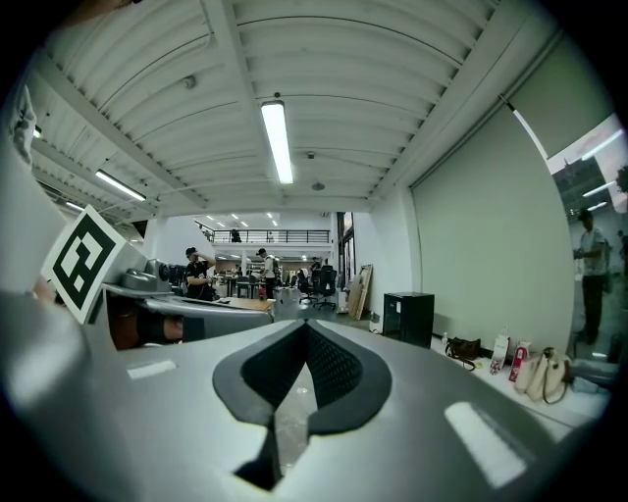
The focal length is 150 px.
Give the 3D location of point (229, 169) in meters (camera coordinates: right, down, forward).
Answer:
(-1.395, -1.345, 2.132)

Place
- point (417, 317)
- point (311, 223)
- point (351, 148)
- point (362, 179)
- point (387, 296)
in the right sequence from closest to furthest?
1. point (417, 317)
2. point (387, 296)
3. point (351, 148)
4. point (362, 179)
5. point (311, 223)

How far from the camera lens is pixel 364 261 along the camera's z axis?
3680 mm

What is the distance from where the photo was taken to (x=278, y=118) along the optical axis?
1.038m

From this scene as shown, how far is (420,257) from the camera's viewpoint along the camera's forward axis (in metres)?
1.893

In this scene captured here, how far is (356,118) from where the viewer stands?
132.1 centimetres

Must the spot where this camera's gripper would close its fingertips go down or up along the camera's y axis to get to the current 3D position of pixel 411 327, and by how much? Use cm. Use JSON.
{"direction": "down", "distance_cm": 73.1}

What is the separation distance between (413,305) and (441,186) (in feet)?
4.966

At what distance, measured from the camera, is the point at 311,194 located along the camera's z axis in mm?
3099

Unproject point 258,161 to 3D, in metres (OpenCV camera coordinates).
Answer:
(-0.829, -1.361, 2.034)

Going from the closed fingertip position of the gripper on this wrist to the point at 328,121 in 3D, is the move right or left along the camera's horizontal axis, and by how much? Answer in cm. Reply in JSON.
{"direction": "right", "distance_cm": 19.3}

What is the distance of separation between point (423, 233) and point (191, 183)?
420.6cm

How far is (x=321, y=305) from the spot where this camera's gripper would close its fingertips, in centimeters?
447.2

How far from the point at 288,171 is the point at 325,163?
685 millimetres

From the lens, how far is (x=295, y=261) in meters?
6.339

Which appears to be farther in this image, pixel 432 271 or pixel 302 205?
pixel 302 205

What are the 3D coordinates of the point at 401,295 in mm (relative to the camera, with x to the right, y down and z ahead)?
(916, 478, 1344)

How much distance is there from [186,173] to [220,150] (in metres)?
0.983

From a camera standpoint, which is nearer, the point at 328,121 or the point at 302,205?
the point at 328,121

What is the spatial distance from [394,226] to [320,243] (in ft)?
13.005

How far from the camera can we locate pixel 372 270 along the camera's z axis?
317.4 centimetres

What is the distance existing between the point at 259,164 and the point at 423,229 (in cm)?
269.2

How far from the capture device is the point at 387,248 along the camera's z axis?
257.3 centimetres

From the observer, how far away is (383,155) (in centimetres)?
187.2

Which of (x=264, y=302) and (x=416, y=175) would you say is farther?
(x=264, y=302)

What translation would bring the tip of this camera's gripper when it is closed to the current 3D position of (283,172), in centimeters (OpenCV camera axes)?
(-38.0, -107.9, 172.4)

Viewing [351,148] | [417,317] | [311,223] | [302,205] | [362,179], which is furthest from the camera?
[311,223]
